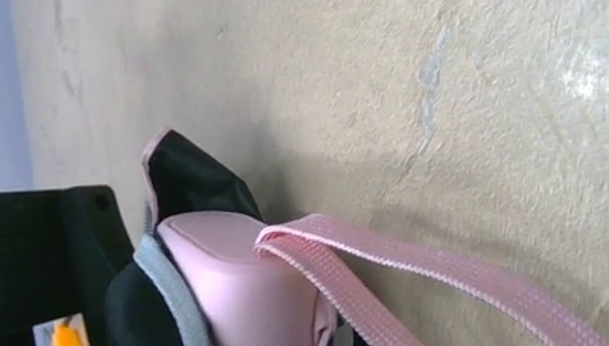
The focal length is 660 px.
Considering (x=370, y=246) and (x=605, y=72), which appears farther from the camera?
(x=370, y=246)

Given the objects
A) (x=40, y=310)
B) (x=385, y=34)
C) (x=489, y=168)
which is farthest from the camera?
(x=40, y=310)

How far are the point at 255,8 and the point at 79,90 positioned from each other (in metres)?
0.272

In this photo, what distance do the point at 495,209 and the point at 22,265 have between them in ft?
0.581

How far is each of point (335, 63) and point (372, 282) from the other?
52 millimetres

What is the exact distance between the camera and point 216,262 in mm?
135

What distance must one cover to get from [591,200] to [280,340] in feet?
0.207

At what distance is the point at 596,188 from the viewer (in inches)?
3.93

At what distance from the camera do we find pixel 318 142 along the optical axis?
0.169 metres

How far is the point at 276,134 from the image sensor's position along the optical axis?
0.189 meters

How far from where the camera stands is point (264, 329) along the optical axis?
130mm

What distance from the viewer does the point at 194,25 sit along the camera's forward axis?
0.773 feet

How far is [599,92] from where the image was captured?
0.098m

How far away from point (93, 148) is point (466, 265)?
336 mm

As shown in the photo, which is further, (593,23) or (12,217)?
(12,217)

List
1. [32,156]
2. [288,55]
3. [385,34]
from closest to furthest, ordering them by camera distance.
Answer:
1. [385,34]
2. [288,55]
3. [32,156]

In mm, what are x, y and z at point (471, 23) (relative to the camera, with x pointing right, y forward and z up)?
(28, 119, 25)

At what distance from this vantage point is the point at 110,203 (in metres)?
0.255

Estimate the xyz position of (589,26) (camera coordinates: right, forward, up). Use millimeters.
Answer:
(40, 99, 20)

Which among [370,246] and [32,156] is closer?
[370,246]

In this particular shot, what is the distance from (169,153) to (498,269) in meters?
0.101

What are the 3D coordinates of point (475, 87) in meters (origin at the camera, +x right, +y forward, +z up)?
(0.029, 0.119, 0.015)

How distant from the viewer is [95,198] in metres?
0.251
